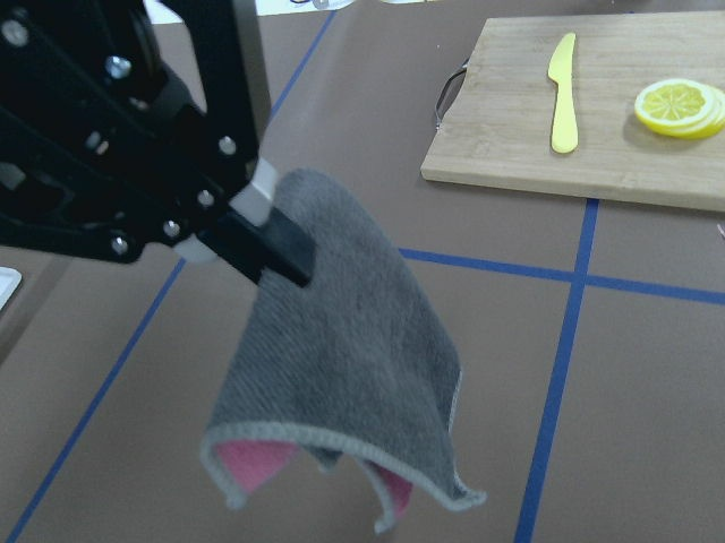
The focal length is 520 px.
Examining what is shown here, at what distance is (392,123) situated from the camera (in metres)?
0.592

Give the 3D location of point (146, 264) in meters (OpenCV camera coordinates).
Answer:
(-0.244, -0.006, 0.589)

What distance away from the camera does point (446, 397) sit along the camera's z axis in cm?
28.1

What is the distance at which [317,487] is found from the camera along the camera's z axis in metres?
0.393

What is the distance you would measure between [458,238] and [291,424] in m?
0.333

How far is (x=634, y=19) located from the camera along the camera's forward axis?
542 mm

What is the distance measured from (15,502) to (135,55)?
488 mm

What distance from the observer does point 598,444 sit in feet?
1.149

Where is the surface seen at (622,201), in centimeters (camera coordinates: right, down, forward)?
(22.0, -5.8, 44.6)

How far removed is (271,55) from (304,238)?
0.631 meters

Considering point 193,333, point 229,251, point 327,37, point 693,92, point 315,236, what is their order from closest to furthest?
point 229,251 < point 315,236 < point 693,92 < point 193,333 < point 327,37

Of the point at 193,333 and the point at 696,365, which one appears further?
the point at 193,333

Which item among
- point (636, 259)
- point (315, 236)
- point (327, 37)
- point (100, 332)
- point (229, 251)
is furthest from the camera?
point (327, 37)

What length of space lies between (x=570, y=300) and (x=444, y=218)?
0.140 meters

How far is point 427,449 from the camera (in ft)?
0.719

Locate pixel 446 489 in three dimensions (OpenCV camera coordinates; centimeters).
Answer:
(3.5, 9.3, 22.1)

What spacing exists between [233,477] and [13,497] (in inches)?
16.17

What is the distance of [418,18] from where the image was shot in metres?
0.690

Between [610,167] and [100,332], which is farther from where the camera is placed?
[100,332]

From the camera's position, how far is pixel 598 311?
0.400 meters

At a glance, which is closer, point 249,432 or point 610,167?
point 249,432

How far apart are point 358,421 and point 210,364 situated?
0.326 metres

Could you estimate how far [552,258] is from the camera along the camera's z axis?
17.20 inches
